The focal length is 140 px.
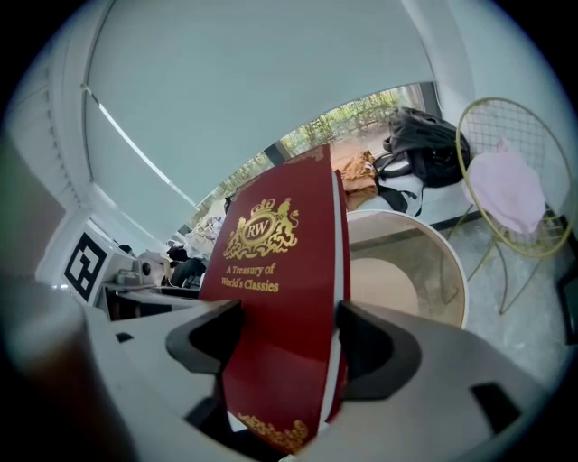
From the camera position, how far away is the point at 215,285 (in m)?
0.14

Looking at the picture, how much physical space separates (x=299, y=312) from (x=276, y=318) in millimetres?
20

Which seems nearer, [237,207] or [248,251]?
[248,251]

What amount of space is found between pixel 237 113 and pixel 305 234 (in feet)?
2.36

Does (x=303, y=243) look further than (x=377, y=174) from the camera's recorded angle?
No

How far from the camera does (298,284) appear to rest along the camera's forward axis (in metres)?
0.10

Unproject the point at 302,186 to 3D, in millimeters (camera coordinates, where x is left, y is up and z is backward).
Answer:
(-10, 45, -128)

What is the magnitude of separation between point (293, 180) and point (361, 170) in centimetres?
55.7

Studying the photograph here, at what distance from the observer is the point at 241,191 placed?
0.19 m

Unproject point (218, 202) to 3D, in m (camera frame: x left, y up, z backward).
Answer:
(0.720, 0.291, -1.231)

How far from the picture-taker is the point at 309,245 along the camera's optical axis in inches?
4.14

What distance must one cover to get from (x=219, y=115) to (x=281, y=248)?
30.44 inches

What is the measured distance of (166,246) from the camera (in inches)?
73.03

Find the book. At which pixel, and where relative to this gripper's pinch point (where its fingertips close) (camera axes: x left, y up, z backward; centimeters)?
(281, 298), offset (0.1, 0.1, 0.6)

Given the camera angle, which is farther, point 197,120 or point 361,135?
point 361,135

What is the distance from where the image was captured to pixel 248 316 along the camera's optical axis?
105 mm

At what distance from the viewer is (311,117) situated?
486 millimetres

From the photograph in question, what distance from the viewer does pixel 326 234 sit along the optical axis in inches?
4.02
